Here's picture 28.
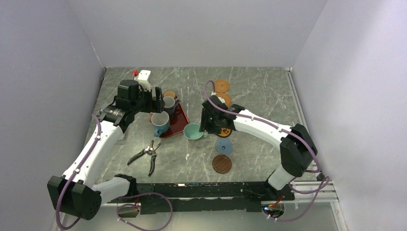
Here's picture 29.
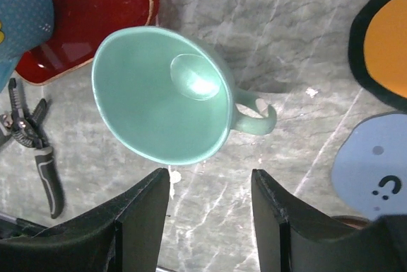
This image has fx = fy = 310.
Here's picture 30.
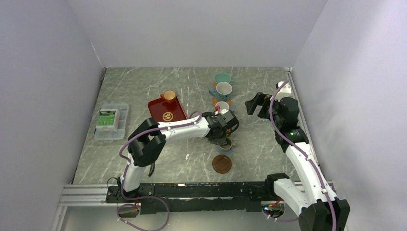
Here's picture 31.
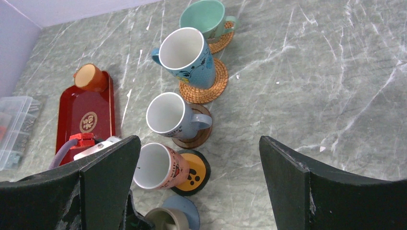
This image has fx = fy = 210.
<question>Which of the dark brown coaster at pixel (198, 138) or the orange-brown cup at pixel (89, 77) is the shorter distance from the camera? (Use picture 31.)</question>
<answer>It looks like the dark brown coaster is nearer.</answer>
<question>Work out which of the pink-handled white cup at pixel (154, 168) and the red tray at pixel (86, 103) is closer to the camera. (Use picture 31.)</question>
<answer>The pink-handled white cup is nearer the lens.</answer>
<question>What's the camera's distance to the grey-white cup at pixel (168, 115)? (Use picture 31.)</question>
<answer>Roughly 14.0 inches.</answer>
